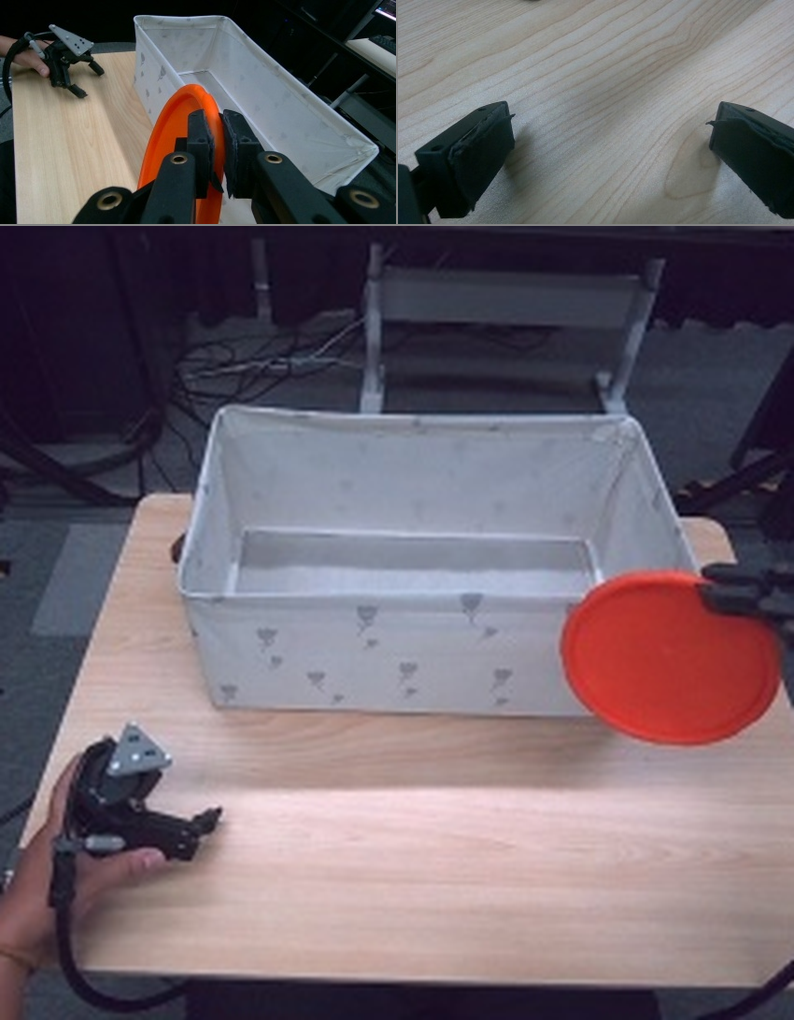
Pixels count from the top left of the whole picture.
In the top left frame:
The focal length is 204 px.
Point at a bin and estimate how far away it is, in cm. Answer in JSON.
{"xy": [289, 107], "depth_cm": 48.2}
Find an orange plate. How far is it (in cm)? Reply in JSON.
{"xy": [164, 135], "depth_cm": 22.2}
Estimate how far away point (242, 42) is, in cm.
54.9
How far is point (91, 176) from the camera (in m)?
0.383
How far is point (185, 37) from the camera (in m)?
0.543
